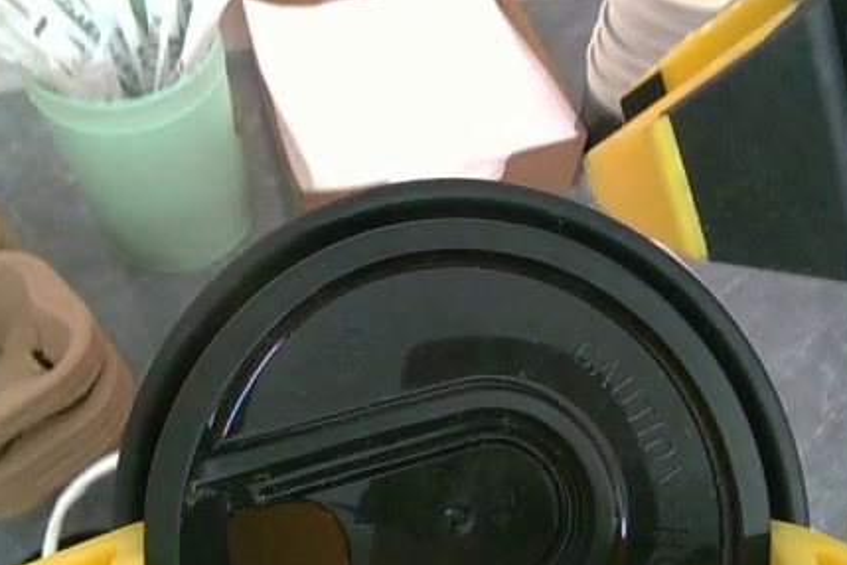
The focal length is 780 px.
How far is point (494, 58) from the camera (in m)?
0.60
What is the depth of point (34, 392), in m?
0.35
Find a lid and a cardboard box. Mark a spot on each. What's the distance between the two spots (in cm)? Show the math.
Lid: pixel (470, 449), depth ≈ 9.1 cm
Cardboard box: pixel (549, 166), depth ≈ 56.5 cm
Difference in the image plane ≈ 12.3 cm
Depth difference = 56.5 − 9.1 = 47.4 cm
Total distance = √(difference in the image plane² + depth difference²) = √(12.3² + 47.4²) = 49.0 cm
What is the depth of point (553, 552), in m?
0.09
